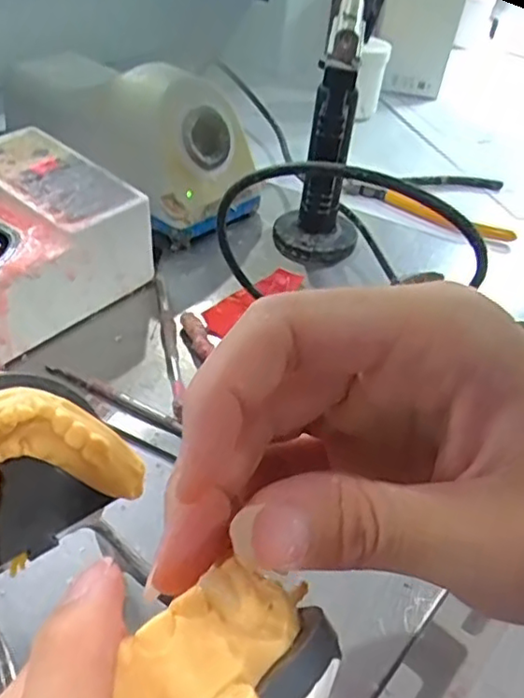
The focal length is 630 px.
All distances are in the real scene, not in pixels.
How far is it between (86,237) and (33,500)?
0.577 feet

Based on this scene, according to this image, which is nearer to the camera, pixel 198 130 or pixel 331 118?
pixel 331 118

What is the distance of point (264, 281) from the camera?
0.426 metres

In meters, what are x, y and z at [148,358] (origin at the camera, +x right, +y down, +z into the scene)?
(-0.063, 0.006, 0.352)

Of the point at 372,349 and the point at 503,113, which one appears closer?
the point at 372,349

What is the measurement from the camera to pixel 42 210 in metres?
0.347

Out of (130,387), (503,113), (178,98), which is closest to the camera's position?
(130,387)

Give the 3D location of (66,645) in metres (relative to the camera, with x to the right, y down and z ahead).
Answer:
(-0.034, 0.051, 0.108)

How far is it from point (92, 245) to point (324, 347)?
25.1 centimetres

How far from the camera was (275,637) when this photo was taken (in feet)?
0.428

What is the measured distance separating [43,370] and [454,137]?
507 mm

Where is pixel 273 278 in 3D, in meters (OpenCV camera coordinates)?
(0.007, -0.047, 0.426)

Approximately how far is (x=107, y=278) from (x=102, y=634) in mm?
285

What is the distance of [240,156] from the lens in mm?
469

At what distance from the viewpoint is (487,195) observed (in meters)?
0.560

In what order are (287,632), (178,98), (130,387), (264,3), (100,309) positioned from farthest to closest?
1. (264,3)
2. (178,98)
3. (100,309)
4. (130,387)
5. (287,632)

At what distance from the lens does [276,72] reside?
2.467 feet

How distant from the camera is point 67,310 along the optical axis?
35.7cm

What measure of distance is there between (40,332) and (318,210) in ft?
0.639

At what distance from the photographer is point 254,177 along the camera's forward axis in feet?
0.964

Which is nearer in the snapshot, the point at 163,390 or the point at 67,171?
the point at 163,390

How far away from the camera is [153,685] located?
0.116 meters

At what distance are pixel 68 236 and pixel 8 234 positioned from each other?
0.034 meters
